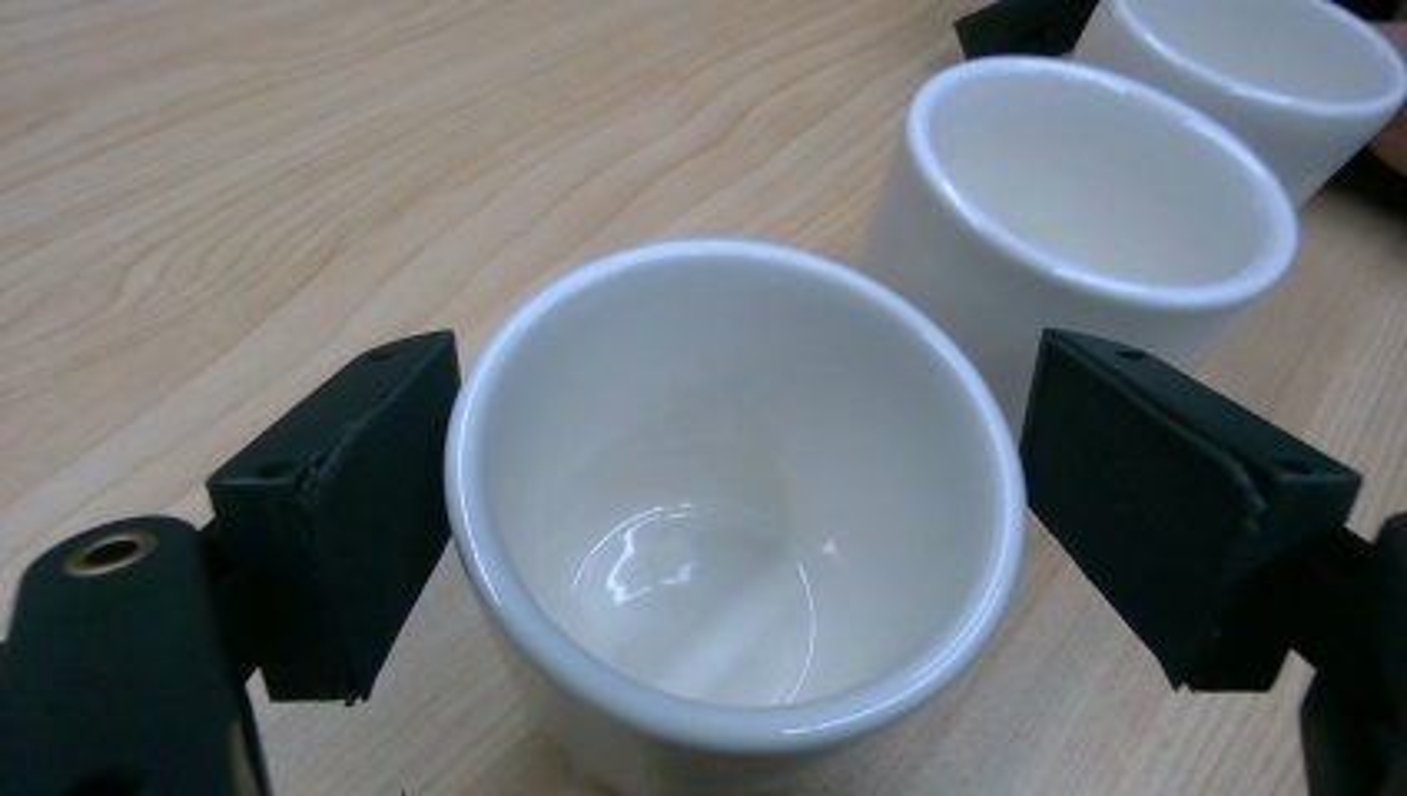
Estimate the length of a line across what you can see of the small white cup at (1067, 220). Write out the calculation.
Actual span ≈ 6.4 cm
Edges: (931, 79), (1198, 357)
Span in pixels = √((1198 − 931)² + (357 − 79)²) = 385 px
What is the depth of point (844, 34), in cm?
27.3
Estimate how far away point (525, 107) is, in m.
0.226
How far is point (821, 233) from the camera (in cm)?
20.6
